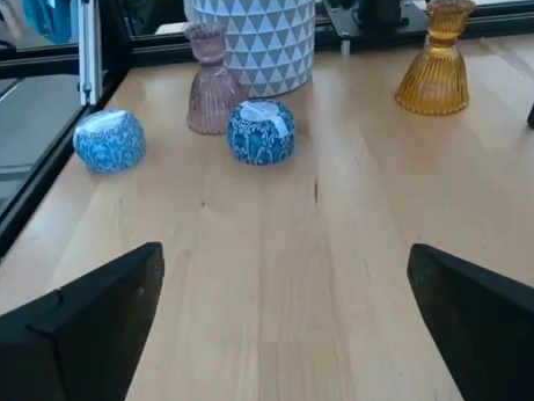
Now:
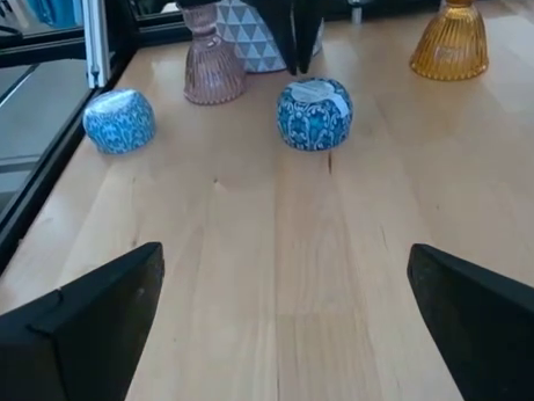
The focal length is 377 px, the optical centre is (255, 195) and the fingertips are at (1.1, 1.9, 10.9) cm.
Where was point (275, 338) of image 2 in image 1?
[257, 365]
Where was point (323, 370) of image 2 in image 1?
[304, 398]
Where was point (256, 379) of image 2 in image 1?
out of view
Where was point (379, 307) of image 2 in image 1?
[360, 336]
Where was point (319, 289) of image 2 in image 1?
[302, 316]
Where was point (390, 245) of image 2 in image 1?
[373, 274]
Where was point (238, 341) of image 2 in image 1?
[221, 364]
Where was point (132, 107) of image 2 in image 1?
[123, 127]
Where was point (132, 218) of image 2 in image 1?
[118, 238]
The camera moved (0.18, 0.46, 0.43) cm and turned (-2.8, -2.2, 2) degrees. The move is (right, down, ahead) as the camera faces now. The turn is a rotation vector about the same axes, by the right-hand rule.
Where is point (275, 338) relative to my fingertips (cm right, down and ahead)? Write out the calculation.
In image 1: (257, 365)
Lens distortion: small
Corrected for the turn = (257, 365) rotated by (2.8, 2.2, -2) degrees = (277, 343)
Disparity in y = 343 − 338 = 5 px, too small to triangulate
Estimated depth ≈ 19.2 cm
Right of the camera = (x − centre x) × depth ÷ focal length = (275 − 255) × 19.2 ÷ 377 = 1.0 cm
Down from the camera = (y − centre y) × depth ÷ focal length = (338 − 195) × 19.2 ÷ 377 = 7.3 cm
Offset = (right, down, depth) − fingertips = (1.0, 7.3, 19.2) − (1.1, 1.9, 10.9) = (-0.1, 5.4, 8.3) cm
Would the fingertips close on that exact spot? no
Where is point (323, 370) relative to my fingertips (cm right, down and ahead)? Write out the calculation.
In image 1: (304, 398)
Lens distortion: small
Corrected for the turn = (304, 398) rotated by (2.8, 2.2, -2) degrees = (324, 374)
Disparity in y = 374 − 370 = 4 px, too small to triangulate
Estimated depth ≈ 17.8 cm
Right of the camera = (x − centre x) × depth ÷ focal length = (323 − 255) × 17.8 ÷ 377 = 3.2 cm
Down from the camera = (y − centre y) × depth ÷ focal length = (370 − 195) × 17.8 ÷ 377 = 8.3 cm
Offset = (right, down, depth) − fingertips = (3.2, 8.3, 17.8) − (1.1, 1.9, 10.9) = (2.1, 6.4, 6.9) cm
Would the fingertips close on that exact spot? no
